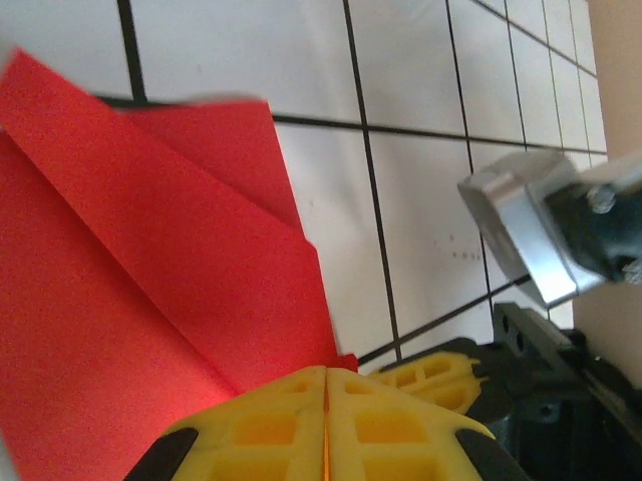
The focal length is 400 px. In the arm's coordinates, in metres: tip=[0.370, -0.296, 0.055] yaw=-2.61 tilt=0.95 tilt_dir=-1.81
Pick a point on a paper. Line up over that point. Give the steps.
Paper: pixel (131, 261)
Going straight down, the gripper lands at: (229, 367)
Gap right in the image ≈ -0.031 m
Gap up in the image ≈ 0.031 m
Image right, in the arm's axes = (cos(yaw), sin(yaw)) = (cos(-2.61), sin(-2.61)) = (-0.862, -0.507)
Image up, in the arm's axes = (-sin(yaw), cos(yaw)) = (0.507, -0.862)
Move = gap right × image right + gap up × image up = -0.031 × (-0.862, -0.507) + 0.031 × (0.507, -0.862) = (0.042, -0.011) m
Goal = tip + move = (0.370, -0.296) + (0.042, -0.011) = (0.412, -0.307) m
Distance to move = √(0.042² + (-0.011)²) = 0.043 m
Already lined up (within 0.02 m)? 0.043 ≥ 0.02, so no
